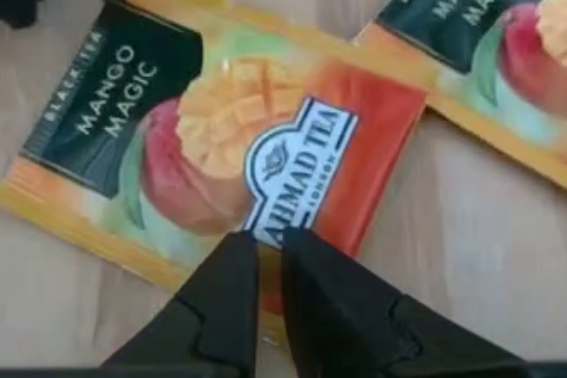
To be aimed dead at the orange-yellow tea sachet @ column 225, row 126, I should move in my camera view up.
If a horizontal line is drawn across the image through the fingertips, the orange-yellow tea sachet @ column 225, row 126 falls above it.
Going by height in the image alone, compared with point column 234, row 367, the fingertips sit higher.
